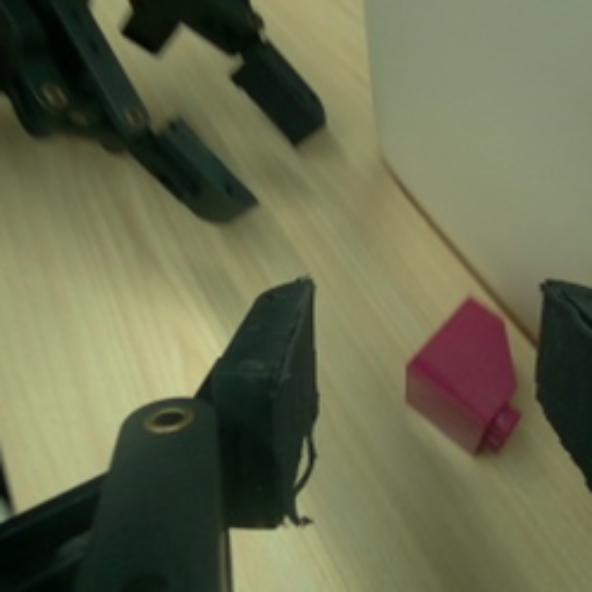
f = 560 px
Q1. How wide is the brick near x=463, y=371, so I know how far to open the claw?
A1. The width of the brick near x=463, y=371 is 3.3 cm.

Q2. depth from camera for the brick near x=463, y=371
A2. The brick near x=463, y=371 appears at a camera distance of 16.1 cm.

